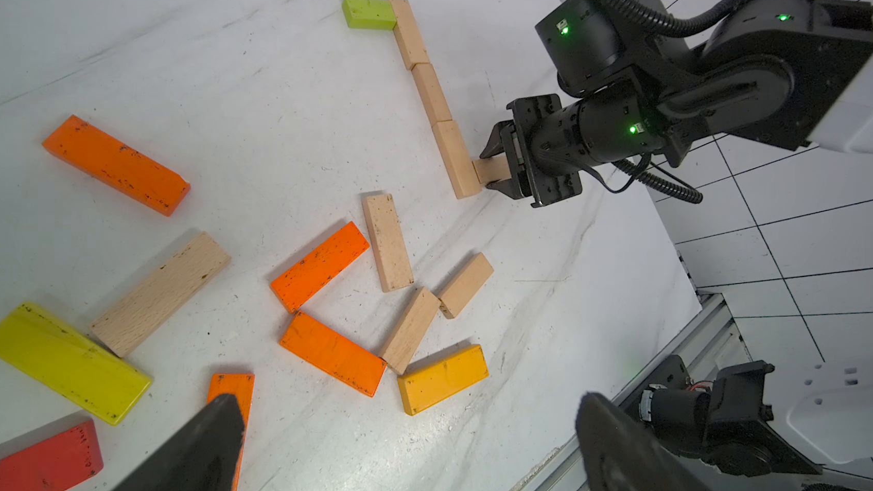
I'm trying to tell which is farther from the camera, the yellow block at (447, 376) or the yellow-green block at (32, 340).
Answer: the yellow block
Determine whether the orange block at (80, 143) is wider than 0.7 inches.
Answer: yes
